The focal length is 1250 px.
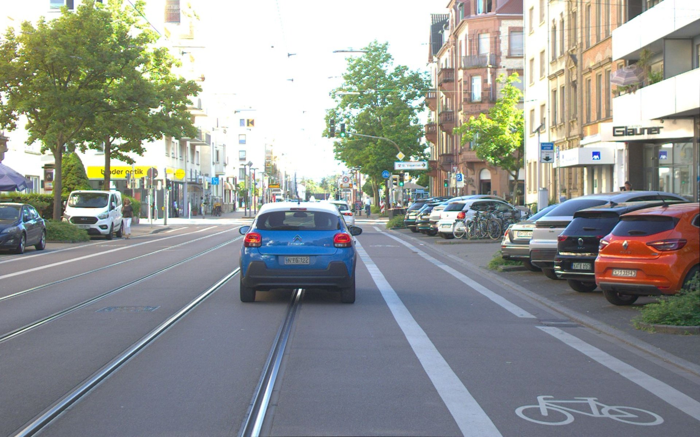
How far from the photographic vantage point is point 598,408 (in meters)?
9.26

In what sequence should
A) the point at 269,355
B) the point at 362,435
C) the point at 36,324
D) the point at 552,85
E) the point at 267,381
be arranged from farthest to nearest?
the point at 552,85 → the point at 36,324 → the point at 269,355 → the point at 267,381 → the point at 362,435

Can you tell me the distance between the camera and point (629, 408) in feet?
30.9

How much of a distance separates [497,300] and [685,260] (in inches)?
161

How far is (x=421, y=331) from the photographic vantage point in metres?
14.6

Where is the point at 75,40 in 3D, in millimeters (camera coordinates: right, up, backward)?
(-9423, 5966, -43229)

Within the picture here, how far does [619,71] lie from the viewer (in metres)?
55.1

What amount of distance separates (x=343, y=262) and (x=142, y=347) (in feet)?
16.4

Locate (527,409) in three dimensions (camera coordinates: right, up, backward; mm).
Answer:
(1327, -1436, -9234)

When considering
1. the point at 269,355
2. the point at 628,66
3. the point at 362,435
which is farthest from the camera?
the point at 628,66

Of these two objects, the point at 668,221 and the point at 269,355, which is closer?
the point at 269,355

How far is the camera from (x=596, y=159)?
175 feet

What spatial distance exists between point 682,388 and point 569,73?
57.0 m

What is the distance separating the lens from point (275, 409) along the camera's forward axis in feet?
29.6

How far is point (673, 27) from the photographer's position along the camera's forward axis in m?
43.5

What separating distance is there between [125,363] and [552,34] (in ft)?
206

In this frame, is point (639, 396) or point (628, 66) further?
point (628, 66)

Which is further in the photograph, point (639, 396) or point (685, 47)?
point (685, 47)

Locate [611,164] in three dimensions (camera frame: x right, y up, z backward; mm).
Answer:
(11821, 2238, -56046)

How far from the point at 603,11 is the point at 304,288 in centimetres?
4363

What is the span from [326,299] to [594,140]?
139 feet

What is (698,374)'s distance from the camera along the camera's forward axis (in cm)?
1141

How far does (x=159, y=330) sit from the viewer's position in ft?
48.2
